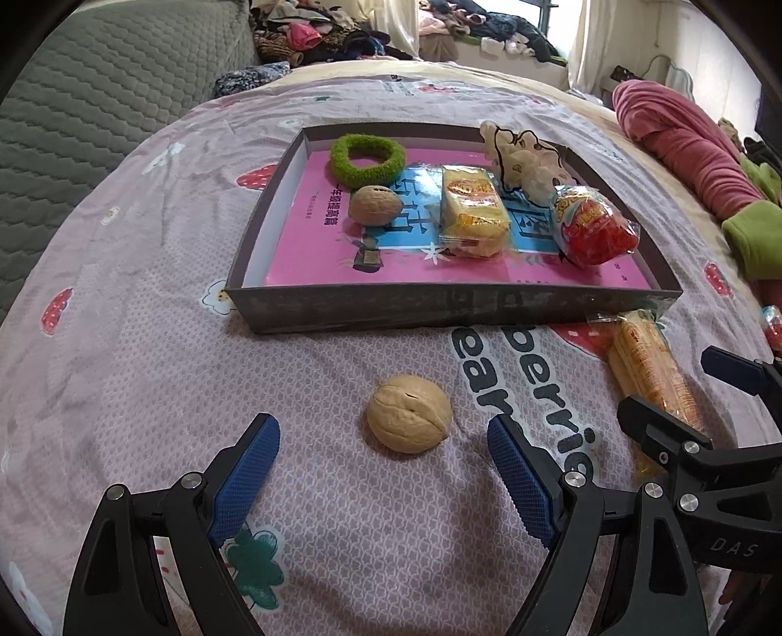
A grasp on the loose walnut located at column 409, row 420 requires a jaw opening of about three centimetres.
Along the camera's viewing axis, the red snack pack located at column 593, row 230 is fifteen centimetres out.
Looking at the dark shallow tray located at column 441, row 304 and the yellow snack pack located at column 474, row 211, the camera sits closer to the dark shallow tray.
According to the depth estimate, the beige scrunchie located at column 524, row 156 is nineteen centimetres from the camera.
